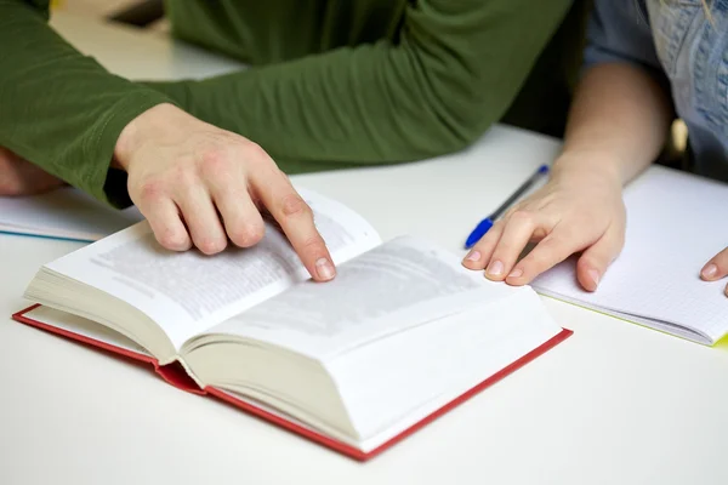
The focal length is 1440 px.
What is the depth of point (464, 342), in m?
0.750
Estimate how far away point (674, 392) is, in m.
0.759
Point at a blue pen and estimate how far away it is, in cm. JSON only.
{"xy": [502, 209], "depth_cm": 93.6}
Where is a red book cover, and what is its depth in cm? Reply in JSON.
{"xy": [279, 421], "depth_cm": 71.7}
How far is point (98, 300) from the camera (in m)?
0.768
